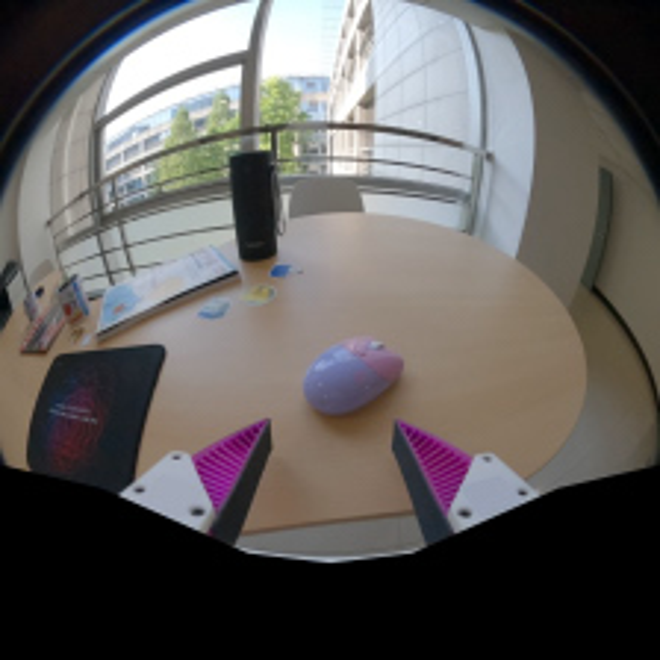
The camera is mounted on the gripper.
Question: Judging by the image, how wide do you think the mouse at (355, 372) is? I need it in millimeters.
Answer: 57 mm or so.

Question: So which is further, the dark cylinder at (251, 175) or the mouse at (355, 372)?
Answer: The dark cylinder is deeper.

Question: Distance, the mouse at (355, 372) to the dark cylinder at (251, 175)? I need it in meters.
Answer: About 0.373 m apart.

